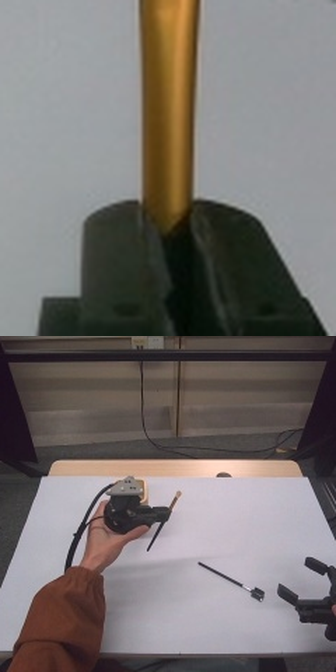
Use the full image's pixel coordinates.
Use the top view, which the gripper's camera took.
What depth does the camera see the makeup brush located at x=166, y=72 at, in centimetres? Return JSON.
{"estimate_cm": 8.5}
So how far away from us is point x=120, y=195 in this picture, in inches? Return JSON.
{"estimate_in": 12.8}
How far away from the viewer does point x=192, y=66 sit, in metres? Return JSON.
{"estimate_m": 0.086}
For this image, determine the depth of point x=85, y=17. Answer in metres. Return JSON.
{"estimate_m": 0.442}
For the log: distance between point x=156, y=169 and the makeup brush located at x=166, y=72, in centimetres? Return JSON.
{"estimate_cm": 1.2}
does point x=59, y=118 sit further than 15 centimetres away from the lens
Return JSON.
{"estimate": true}
